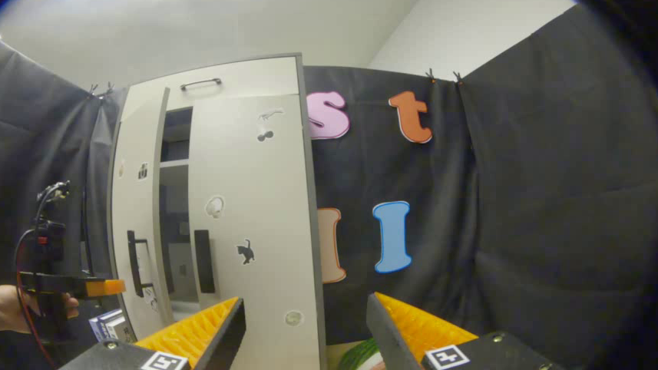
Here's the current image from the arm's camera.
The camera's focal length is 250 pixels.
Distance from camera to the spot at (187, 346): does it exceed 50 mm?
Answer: yes
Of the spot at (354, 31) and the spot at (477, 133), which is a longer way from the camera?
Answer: the spot at (354, 31)
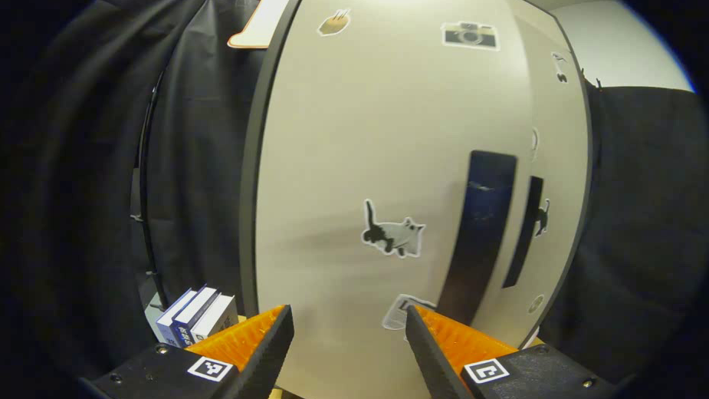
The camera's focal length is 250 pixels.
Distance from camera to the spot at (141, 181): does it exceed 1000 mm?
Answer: no
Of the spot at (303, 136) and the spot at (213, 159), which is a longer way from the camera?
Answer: the spot at (213, 159)
